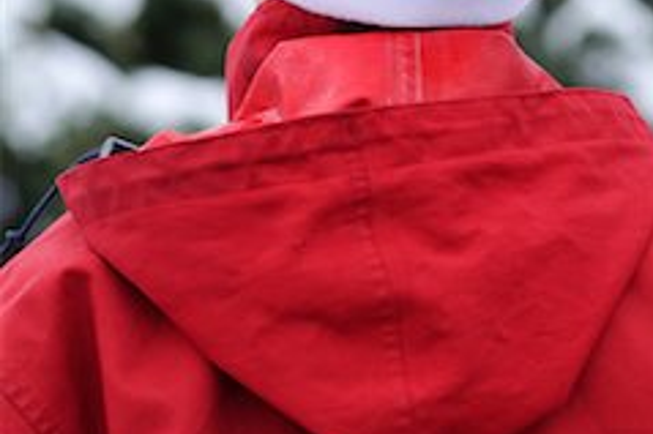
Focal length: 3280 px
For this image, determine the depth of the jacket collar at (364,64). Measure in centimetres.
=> Estimated at 153.6 centimetres.
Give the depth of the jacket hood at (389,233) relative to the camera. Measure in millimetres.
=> Roughly 1489 millimetres.
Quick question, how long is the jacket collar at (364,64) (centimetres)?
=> around 15.5 centimetres
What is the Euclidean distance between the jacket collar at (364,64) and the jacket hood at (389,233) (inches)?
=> Around 3.5 inches, point to point.
